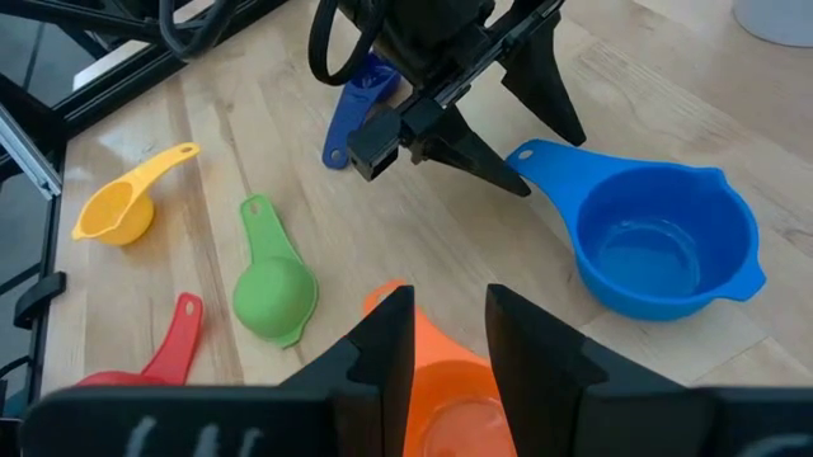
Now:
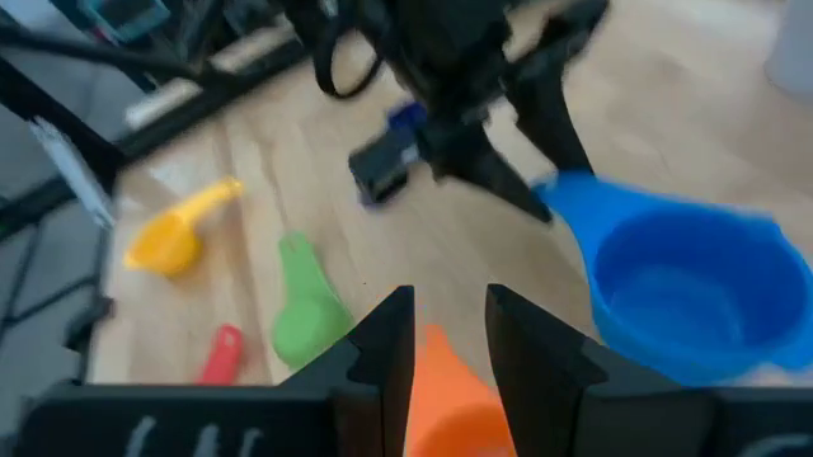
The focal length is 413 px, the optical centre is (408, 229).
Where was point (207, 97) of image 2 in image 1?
[161, 58]
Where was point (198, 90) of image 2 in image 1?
[151, 51]
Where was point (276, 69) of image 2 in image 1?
[233, 24]
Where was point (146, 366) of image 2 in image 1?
[102, 339]
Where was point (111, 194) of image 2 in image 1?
[59, 166]
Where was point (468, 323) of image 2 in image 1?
[436, 280]
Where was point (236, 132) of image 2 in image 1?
[192, 93]
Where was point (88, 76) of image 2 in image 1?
[33, 43]
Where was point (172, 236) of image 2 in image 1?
[124, 203]
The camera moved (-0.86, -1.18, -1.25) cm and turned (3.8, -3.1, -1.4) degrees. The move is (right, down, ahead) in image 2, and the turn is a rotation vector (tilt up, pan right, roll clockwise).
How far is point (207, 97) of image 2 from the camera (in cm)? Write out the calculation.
Same point in image 1: (161, 58)
Lens distortion: small
Corrected for the turn = (161, 58) rotated by (-3.8, 3.1, 1.4) degrees = (200, 88)
Shift in y = 88 − 97 = -9 px, too small to triangulate
Depth ≈ 59.4 cm
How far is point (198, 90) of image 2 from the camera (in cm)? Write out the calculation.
Same point in image 1: (151, 51)
Lens distortion: small
Corrected for the turn = (151, 51) rotated by (-3.8, 3.1, 1.4) degrees = (191, 82)
Shift in y = 82 − 90 = -8 px, too small to triangulate
Depth ≈ 61.8 cm
